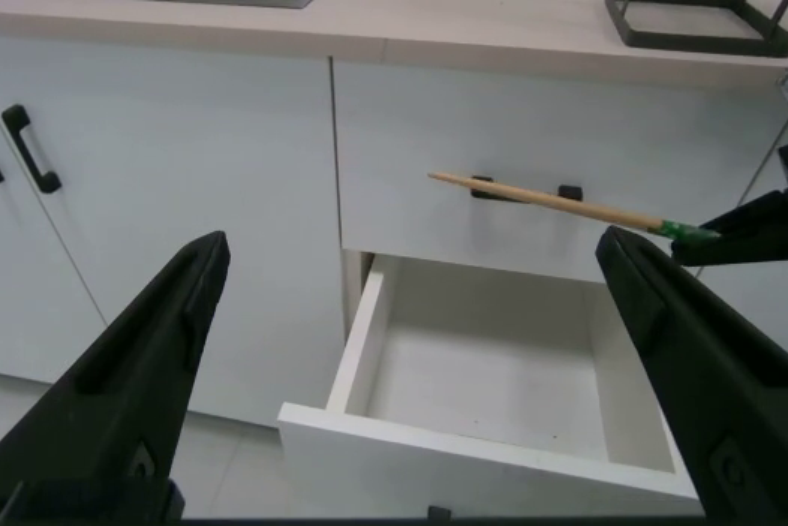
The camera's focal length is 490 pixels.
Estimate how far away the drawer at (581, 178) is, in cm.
45.4
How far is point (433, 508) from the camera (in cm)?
45.5
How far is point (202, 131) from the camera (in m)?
0.49
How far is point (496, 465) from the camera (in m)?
0.39
